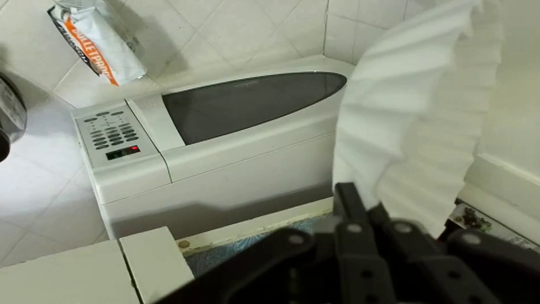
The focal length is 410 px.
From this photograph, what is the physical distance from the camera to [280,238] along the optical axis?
0.119 m

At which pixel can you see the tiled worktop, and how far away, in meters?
(35, 212), 0.696 meters

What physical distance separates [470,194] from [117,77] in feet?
1.587

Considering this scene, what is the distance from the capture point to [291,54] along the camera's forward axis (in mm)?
806

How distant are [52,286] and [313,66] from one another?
1.864 ft

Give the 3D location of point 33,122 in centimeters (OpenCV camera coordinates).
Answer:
(-35.8, -4.4, 63.5)

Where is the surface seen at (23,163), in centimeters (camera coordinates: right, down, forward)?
(-38.5, 1.8, 65.3)

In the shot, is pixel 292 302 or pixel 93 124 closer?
pixel 292 302

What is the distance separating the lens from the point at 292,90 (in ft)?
2.206

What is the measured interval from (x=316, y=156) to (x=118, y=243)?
28.8 cm

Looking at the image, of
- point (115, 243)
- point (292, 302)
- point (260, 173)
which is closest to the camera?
point (292, 302)

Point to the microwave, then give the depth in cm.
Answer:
[245, 184], 53.5 cm

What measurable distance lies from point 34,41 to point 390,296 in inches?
25.31

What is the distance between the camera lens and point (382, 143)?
0.159 m

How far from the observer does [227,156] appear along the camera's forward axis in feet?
1.676

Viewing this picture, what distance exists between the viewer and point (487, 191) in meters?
0.520

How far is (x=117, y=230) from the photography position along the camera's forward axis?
0.476 metres

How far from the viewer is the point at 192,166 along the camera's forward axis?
49.4 centimetres
